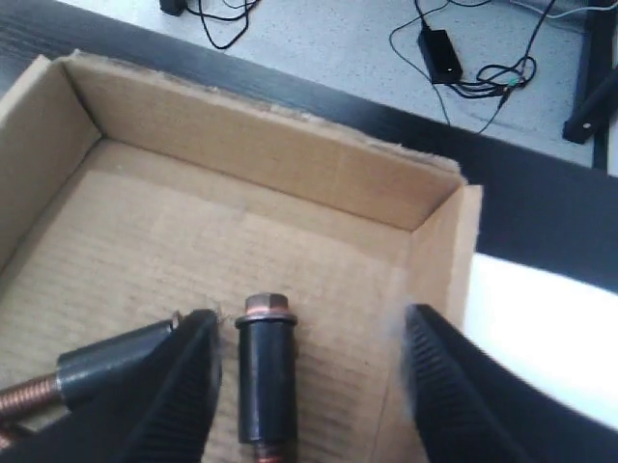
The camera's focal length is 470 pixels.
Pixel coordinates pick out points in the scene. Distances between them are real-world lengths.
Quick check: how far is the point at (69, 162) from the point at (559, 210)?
Around 23.1 cm.
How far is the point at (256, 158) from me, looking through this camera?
Around 20.7 cm.
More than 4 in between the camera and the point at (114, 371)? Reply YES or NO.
YES.
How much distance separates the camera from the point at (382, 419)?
Around 18.3 cm.
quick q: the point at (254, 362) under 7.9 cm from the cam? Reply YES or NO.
NO.
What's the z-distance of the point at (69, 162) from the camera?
Around 20.7 cm.
